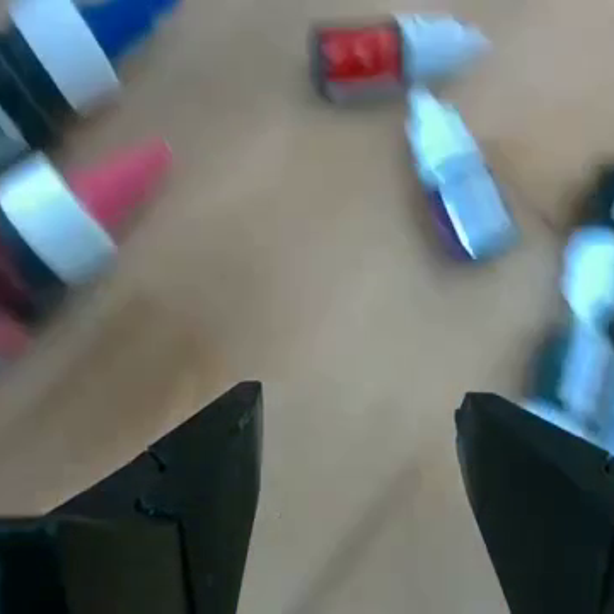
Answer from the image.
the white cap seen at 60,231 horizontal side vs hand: Left.
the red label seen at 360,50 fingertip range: 3.8 in.
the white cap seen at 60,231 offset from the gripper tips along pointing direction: 1.0 in.
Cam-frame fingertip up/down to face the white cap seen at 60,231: Up.
